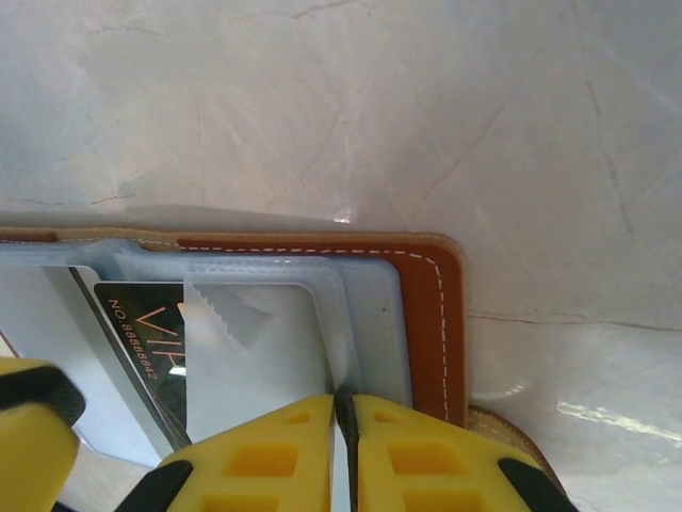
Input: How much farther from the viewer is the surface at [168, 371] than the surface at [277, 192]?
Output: approx. 2.4 cm
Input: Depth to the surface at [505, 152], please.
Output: approx. 5.9 cm
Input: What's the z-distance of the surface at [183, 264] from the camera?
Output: approx. 8.4 cm
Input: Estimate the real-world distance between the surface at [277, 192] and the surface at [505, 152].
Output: approx. 4.0 cm
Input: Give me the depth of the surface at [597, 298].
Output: approx. 6.5 cm
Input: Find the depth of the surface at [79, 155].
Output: approx. 9.4 cm
